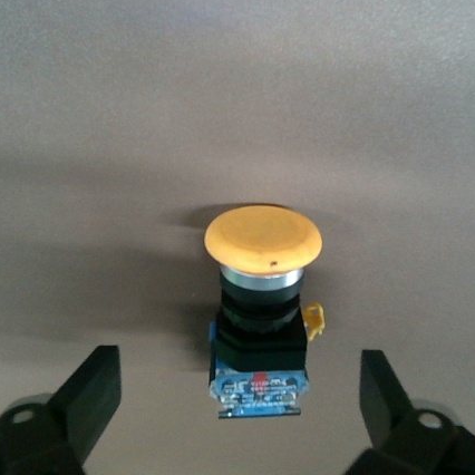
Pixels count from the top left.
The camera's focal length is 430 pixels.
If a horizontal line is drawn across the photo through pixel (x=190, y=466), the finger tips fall above it.
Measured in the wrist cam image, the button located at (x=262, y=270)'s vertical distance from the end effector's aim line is 4.9 cm up.
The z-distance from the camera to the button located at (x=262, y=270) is 12.5 cm.
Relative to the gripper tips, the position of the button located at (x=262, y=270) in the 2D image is higher.
